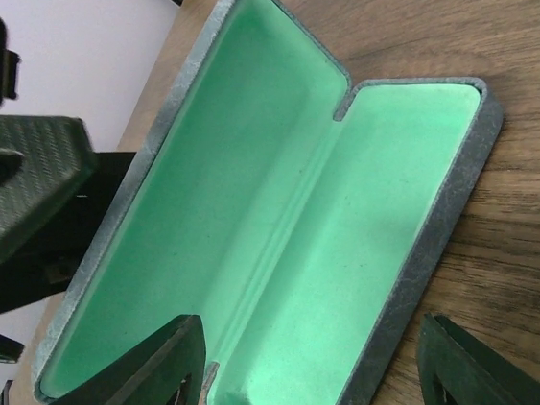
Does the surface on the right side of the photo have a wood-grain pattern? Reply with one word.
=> Yes
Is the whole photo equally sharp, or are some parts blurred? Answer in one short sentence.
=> The dark parts close to the camera are blurred, while the middle of the scene is fairly clear.
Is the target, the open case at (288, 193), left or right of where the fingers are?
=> left
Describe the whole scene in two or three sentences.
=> An open, hinged case with a green interior and a grey rim lies on a brown wood-grain surface. Dark gripper parts reach in from the left and bottom edges of the view. A pale, plain area shows in the upper left.
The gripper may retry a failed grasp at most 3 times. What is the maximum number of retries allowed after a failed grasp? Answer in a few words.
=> At most 3 retries
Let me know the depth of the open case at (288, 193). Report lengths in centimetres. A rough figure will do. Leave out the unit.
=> 17
